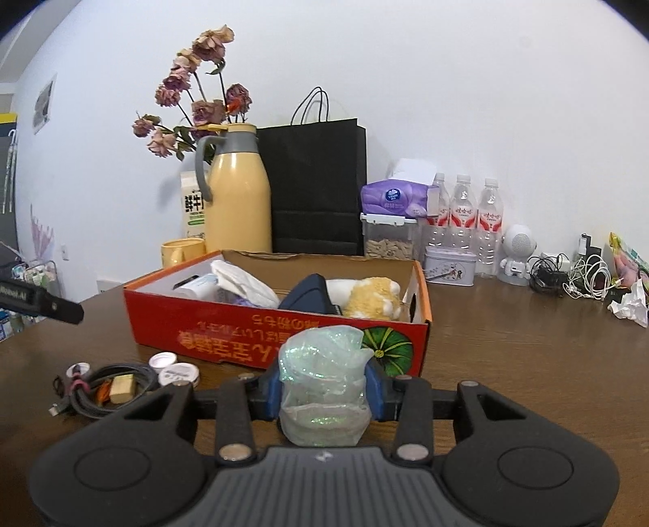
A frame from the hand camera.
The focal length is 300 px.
### does point [473, 120] sit closer to the lens than the red cardboard box at [243, 332] does
(Y/N)
N.

### How far from the camera would you say point [336, 311] is? Reply in plain English.
29.3 centimeters or so.

### Could you tell me how far apart the yellow plush toy at [373, 302] and point [194, 129] really are? Reply in plain English.
The distance is about 54.4 centimeters.

### What's the depth to the yellow plush toy at [373, 302]? Reply in plain English.
Roughly 32.0 centimeters from the viewpoint.

### Camera distance of point [101, 216]? Reply in plain English.
Maybe 100.5 centimeters.

### How far from the red cardboard box at [243, 332] is point [101, 216]? Reply in plain English.
Best guess: 121.8 centimeters.

### Which is the more distant of point [538, 78] and point [509, 382]? Reply in plain English.
The farther one is point [538, 78].

